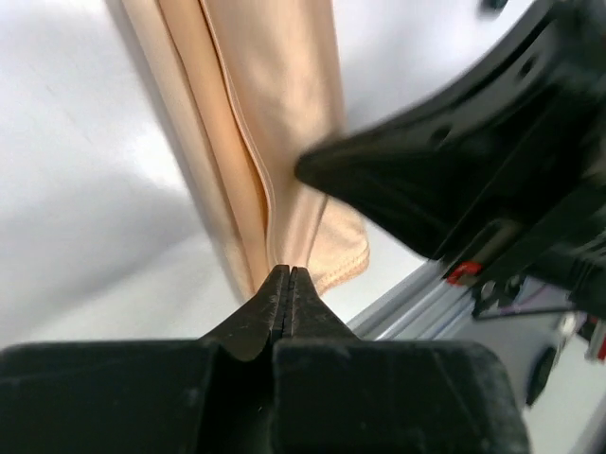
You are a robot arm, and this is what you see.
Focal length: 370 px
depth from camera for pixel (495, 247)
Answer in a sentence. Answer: In this image, the depth of pixel (495, 247) is roughly 13.7 cm.
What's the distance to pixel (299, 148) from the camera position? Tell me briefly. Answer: The camera is separated from pixel (299, 148) by 18.2 cm.
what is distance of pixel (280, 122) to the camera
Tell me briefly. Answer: Pixel (280, 122) has a depth from the camera of 17.0 cm.
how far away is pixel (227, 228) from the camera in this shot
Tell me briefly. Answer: The distance between the lens and pixel (227, 228) is 17.5 cm.
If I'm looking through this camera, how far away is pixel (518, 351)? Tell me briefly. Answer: The camera's distance to pixel (518, 351) comes out to 61.6 cm.
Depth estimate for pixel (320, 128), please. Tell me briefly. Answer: The scene depth at pixel (320, 128) is 18.4 cm.
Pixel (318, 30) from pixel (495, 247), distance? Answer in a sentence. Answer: The actual distance between pixel (318, 30) and pixel (495, 247) is close to 11.9 cm.
